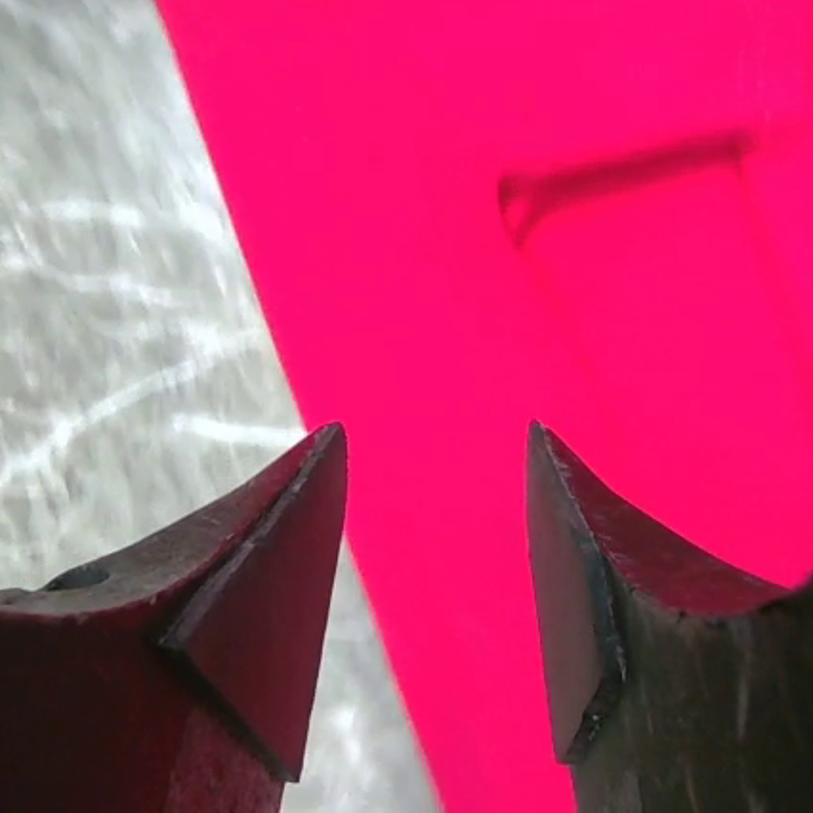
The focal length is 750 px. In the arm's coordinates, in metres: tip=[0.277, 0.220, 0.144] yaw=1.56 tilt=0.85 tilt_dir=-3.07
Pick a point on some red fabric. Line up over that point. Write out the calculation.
Red fabric: pixel (628, 172)
Spot straight below the gripper: (481, 390)
Offset right in the picture ≈ 0.053 m
Offset up in the picture ≈ 0.079 m
Picture right, in the arm's axes = (cos(yaw), sin(yaw)) = (cos(1.56), sin(1.56)) = (0.011, 1.000)
Picture up, in the arm's axes = (-sin(yaw), cos(yaw)) = (-1.000, 0.011)
Move = offset right × picture right + offset up × picture up = 0.053 × (0.011, 1.000) + 0.079 × (-1.000, 0.011) = (-0.078, 0.054) m
Target = tip + move = (0.277, 0.220) + (-0.078, 0.054) = (0.199, 0.274) m
Distance to move = √((-0.078)² + 0.054²) = 0.095 m
Lined up to begin with (within 0.02 m)? 0.095 ≥ 0.02, so no
